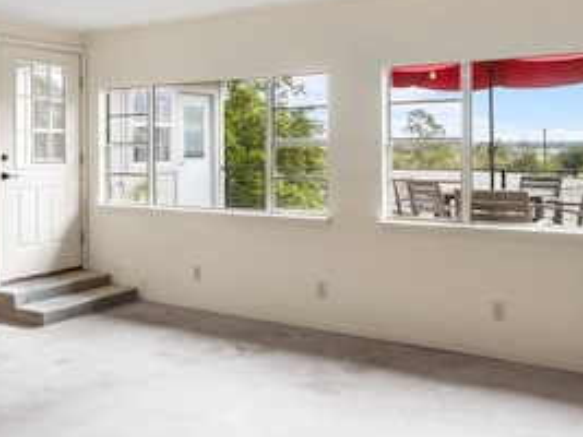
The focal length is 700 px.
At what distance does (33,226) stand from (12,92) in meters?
1.14

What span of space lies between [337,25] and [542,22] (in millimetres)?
1347

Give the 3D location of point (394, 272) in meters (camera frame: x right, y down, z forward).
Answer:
(0.67, 0.34, 4.86)

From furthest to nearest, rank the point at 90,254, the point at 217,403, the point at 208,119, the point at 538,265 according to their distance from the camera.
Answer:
the point at 208,119 → the point at 90,254 → the point at 538,265 → the point at 217,403

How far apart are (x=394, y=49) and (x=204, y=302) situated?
8.21ft

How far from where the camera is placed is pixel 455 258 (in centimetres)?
465

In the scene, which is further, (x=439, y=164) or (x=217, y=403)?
(x=439, y=164)

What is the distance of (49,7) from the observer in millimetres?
4914

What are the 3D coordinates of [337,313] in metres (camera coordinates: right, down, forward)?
(0.31, 0.65, 5.11)

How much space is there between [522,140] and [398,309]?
1.56 metres

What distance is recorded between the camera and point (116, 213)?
607 cm

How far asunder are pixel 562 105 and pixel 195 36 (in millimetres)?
2810

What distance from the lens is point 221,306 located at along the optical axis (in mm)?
5607

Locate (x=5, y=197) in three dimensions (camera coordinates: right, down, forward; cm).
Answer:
(-233, -17, 549)

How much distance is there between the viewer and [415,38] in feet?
15.1

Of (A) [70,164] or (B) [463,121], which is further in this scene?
(A) [70,164]

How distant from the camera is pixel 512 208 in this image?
4.53m

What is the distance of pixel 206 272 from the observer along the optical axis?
5674mm

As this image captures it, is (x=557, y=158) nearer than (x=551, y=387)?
No

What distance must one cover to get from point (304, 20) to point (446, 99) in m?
1.17

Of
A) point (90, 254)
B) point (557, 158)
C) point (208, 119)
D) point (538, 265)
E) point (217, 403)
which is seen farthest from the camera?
point (208, 119)

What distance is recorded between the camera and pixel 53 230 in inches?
235

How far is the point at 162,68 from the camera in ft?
18.6
